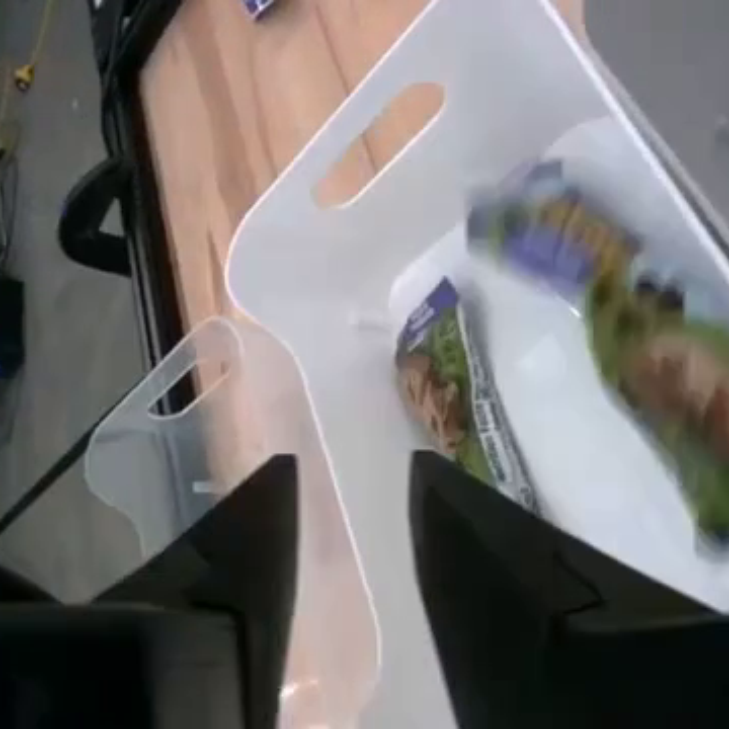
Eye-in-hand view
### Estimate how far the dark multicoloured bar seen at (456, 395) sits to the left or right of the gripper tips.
That's 46 millimetres to the right.

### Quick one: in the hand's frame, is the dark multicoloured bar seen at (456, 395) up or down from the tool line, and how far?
The gripper should go 34 millimetres down.

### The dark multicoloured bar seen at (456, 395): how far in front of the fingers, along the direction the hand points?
It's 123 millimetres.

